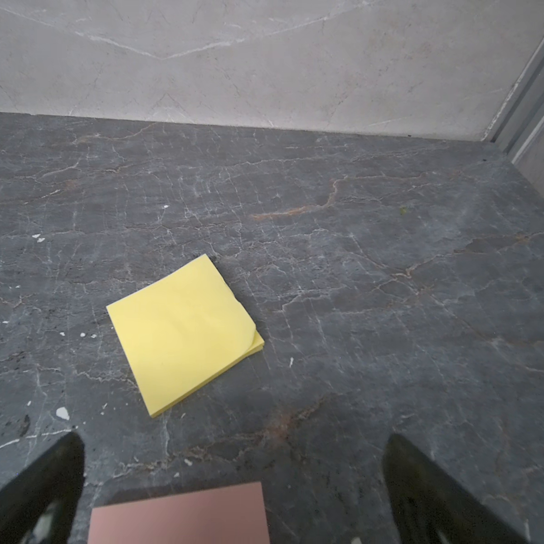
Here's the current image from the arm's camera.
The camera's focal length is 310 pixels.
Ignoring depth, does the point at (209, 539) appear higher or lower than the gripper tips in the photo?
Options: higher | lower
lower
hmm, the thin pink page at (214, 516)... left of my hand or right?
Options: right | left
left
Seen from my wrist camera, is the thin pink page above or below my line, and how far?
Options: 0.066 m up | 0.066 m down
0.066 m down
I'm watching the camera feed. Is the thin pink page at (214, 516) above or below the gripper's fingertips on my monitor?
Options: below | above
below
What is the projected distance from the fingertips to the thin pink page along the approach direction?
0.015 m
